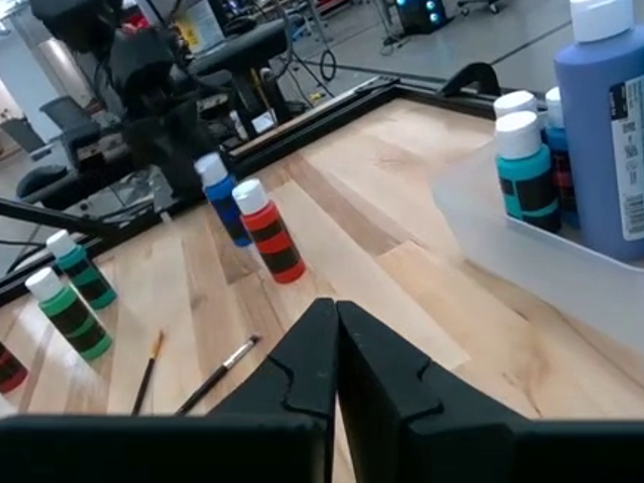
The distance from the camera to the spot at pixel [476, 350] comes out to 12.2 inches.
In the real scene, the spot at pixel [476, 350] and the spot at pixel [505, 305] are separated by 1.7 inches, point to point.
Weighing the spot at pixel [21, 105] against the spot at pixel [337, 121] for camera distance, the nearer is the spot at pixel [337, 121].
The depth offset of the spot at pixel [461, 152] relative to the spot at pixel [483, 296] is 7.6 inches.
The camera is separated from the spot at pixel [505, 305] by 13.1 inches.
